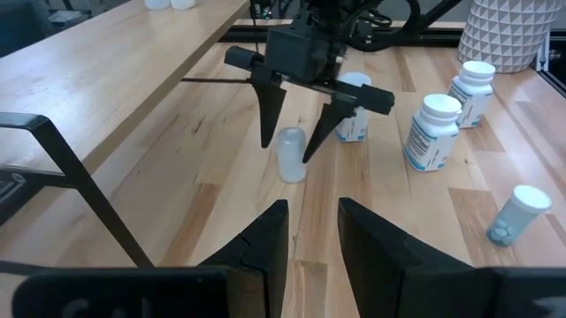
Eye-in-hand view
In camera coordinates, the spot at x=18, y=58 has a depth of 28.7 centimetres.
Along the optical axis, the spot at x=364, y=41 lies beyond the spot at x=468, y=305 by 61.7 centimetres.
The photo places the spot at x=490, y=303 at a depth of 3.6 centimetres.
